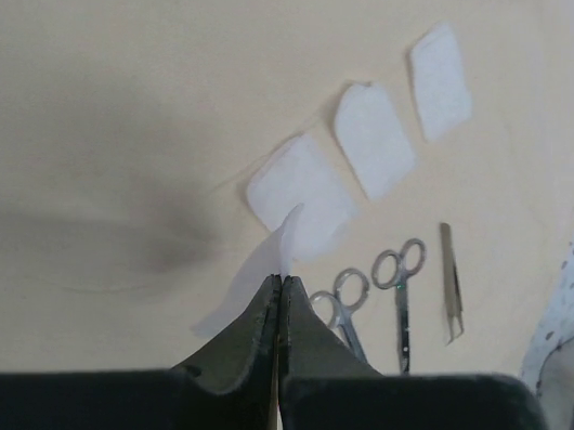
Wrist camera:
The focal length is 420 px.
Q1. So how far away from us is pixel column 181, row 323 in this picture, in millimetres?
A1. 219 mm.

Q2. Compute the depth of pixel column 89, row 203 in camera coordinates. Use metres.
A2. 0.183 m.

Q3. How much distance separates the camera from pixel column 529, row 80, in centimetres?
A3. 33.8 cm.

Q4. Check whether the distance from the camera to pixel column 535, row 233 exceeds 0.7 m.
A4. No.

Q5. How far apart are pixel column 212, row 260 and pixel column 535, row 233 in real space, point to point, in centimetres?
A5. 33.6 cm.

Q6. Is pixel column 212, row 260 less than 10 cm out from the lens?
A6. No.

